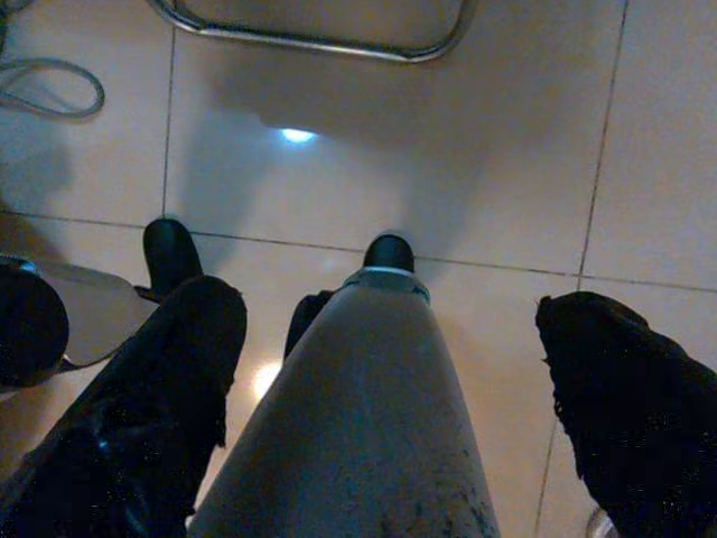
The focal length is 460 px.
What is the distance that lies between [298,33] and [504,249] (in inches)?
14.83

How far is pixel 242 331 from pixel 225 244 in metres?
0.535

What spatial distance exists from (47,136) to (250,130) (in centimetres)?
27.7

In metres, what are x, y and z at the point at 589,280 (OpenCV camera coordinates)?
(0.299, 0.022, 0.587)

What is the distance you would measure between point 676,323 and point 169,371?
0.692 metres

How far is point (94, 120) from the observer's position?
23.57 inches

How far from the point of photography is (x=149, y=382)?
0.066 m

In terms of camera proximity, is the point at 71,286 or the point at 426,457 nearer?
the point at 426,457

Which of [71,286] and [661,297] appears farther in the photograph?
[661,297]

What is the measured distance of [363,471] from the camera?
0.099 metres

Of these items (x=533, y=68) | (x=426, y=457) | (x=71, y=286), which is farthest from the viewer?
(x=533, y=68)

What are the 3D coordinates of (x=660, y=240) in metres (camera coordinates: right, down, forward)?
(0.388, -0.030, 0.582)

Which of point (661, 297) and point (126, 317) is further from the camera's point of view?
point (661, 297)

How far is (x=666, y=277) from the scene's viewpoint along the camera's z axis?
588 mm

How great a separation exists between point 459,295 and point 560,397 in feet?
1.714

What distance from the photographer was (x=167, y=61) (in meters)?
0.579

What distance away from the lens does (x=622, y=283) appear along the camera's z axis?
1.934ft

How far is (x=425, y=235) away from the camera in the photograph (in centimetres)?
59.3

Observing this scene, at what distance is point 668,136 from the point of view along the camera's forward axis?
0.563 meters

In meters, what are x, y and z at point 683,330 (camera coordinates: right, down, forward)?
(0.428, 0.087, 0.595)

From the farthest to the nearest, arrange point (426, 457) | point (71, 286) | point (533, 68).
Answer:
1. point (533, 68)
2. point (71, 286)
3. point (426, 457)

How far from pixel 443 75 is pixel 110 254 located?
1.645 feet

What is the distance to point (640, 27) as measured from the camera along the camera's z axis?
548 millimetres
